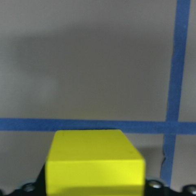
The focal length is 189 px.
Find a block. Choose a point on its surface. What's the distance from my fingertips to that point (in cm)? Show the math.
Where the fingertips would meet: pixel (87, 166), depth ≈ 16.0 cm
Block: pixel (94, 165), depth ≈ 10.4 cm
Ahead = object depth - fingertip depth = 10.4 - 16.0 = -5.6 cm
Right of the fingertips ≈ 0.0 cm
Down from the fingertips ≈ -2.1 cm
Straight-line distance = √(ahead² + right² + down²) = √((-5.6)² + 0.0² + (-2.1)²) = 6.0 cm
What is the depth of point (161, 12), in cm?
14.5
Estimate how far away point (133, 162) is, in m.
0.106
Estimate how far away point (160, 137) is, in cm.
16.1
